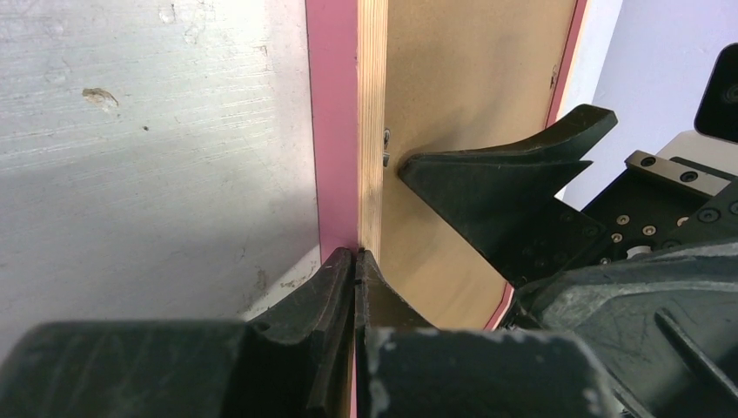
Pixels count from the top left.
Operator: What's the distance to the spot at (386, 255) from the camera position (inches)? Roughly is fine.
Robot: It's roughly 8in from the lens.
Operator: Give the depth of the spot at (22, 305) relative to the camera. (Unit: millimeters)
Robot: Somewhere near 80mm.
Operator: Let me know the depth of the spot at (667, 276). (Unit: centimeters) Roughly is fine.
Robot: 10cm or so.
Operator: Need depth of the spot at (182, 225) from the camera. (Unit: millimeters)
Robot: I'd say 105mm.
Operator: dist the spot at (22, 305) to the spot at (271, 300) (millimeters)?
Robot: I'd say 76mm.
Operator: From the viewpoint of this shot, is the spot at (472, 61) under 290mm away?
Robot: Yes.
